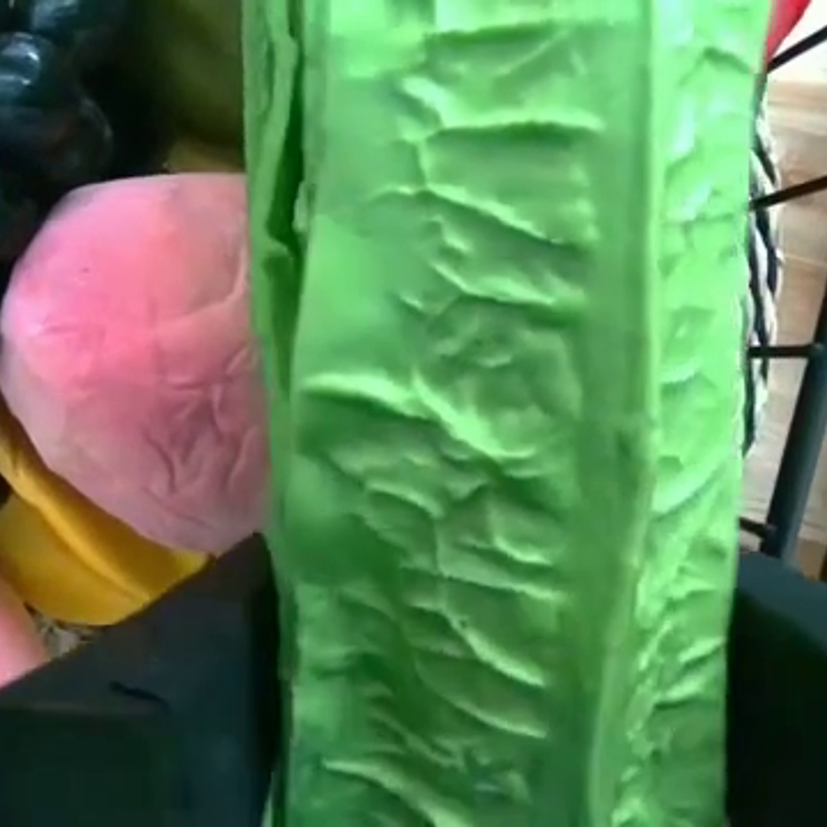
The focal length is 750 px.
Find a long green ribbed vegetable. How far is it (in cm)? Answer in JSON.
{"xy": [492, 393], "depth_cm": 6.5}
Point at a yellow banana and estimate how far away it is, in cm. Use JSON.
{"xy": [79, 552], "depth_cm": 15.5}
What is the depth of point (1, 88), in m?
0.122
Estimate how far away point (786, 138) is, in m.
0.243
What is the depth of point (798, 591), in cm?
7.7
